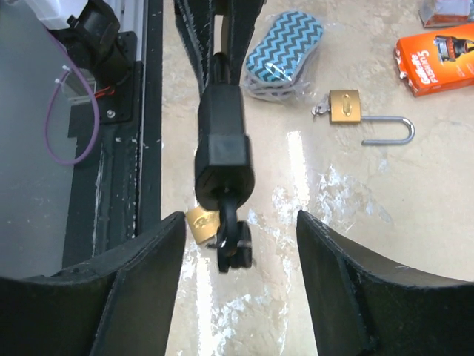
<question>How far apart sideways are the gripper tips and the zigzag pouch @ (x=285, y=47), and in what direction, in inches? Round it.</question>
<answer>3 inches right</answer>
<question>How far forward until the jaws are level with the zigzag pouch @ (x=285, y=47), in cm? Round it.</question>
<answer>37 centimeters</answer>
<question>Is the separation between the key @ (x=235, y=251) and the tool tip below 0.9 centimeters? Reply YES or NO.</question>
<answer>NO</answer>
